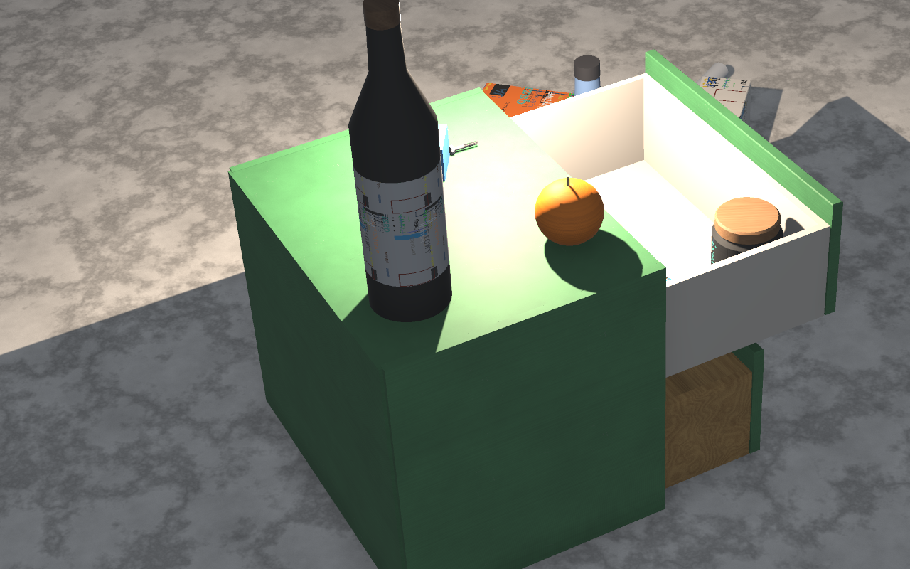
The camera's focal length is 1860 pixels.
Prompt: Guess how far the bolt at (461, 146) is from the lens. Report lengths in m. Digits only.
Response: 1.87

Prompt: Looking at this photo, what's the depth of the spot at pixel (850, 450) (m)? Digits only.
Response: 1.93

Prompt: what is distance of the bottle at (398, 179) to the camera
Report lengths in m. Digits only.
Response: 1.56

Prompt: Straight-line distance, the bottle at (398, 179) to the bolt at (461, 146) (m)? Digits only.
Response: 0.31

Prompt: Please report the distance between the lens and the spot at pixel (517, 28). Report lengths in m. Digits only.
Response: 2.67

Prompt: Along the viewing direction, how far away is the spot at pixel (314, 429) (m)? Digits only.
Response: 1.89

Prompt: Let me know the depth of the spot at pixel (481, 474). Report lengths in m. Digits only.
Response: 1.73

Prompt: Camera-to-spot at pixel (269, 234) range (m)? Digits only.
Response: 1.80

